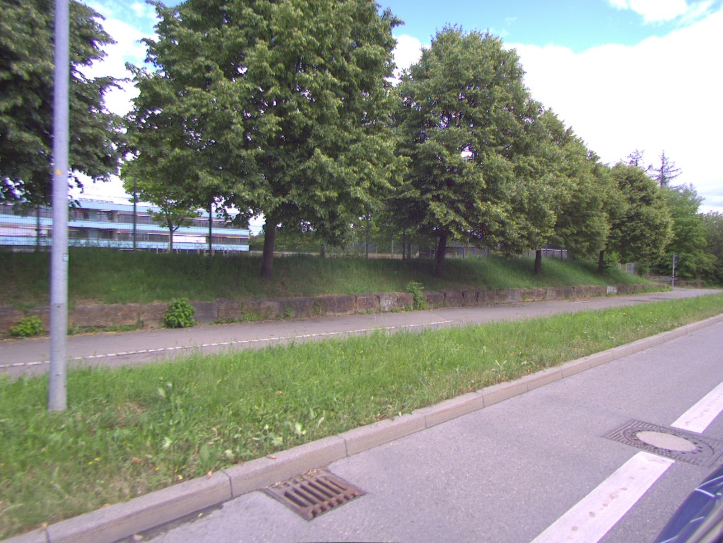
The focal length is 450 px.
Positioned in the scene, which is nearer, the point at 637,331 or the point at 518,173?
the point at 637,331

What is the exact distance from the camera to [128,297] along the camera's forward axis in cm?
1112

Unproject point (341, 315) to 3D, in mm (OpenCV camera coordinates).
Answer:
(-652, 1352, 14510)

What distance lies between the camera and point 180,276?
1307 centimetres

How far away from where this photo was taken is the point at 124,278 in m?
12.0

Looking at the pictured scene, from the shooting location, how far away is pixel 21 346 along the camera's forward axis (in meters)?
8.27

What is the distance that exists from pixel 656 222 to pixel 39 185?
32.9 meters

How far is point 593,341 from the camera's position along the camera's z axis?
840 centimetres

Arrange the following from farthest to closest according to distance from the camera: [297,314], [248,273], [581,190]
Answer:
[581,190] > [248,273] > [297,314]

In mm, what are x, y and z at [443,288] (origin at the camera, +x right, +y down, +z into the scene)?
(3405, 691, 18977)

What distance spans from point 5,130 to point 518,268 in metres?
24.0

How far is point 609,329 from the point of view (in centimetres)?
922

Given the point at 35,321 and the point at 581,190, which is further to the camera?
the point at 581,190

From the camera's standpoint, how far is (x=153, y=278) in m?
12.4

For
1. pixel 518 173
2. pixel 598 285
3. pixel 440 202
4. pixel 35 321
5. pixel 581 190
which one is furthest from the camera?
pixel 598 285

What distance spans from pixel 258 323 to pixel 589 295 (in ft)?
70.6

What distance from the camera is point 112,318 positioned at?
34.2 ft

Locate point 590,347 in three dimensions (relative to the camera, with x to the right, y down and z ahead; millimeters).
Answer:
(3858, 1234, 7682)

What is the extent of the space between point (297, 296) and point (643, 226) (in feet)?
82.1

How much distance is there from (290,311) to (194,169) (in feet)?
15.8

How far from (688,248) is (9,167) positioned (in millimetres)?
51090

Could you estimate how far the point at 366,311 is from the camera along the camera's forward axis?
15.5 metres

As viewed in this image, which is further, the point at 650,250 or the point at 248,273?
the point at 650,250
